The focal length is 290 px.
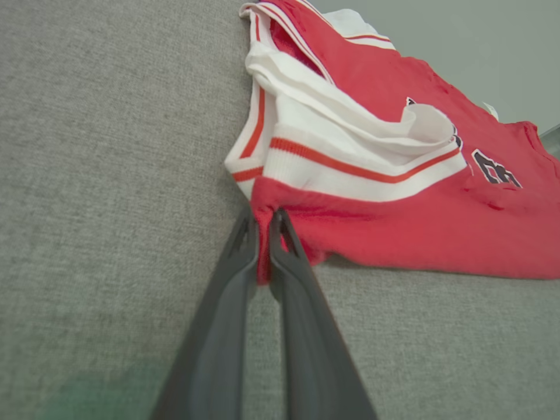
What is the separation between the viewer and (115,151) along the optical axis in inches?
3.98

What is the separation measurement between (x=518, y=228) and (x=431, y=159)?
0.110m

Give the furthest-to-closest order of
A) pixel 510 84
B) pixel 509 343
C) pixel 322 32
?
pixel 510 84, pixel 322 32, pixel 509 343

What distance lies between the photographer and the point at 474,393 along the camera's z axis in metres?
0.136

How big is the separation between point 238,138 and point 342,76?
12.3cm

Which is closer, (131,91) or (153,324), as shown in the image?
(153,324)

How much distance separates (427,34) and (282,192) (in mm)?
723

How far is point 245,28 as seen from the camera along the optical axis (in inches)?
7.30

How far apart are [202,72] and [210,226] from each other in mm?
87

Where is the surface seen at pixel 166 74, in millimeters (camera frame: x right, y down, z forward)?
(-54, -65, 130)

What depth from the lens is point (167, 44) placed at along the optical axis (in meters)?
0.140

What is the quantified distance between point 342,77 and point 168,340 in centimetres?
19.5

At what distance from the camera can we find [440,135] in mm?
169

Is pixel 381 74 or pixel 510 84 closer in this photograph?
pixel 381 74

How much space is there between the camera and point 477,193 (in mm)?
208

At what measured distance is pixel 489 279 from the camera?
0.178 m

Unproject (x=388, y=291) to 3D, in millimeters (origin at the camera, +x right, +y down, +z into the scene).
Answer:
(49, 37, 135)

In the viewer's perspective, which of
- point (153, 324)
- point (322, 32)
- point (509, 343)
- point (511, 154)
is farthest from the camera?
point (511, 154)

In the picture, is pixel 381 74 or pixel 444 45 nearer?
pixel 381 74

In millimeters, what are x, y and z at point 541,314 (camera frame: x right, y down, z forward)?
(168, 67, 191)

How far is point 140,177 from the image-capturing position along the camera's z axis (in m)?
0.102

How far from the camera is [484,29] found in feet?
2.055

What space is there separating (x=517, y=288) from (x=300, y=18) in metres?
0.239
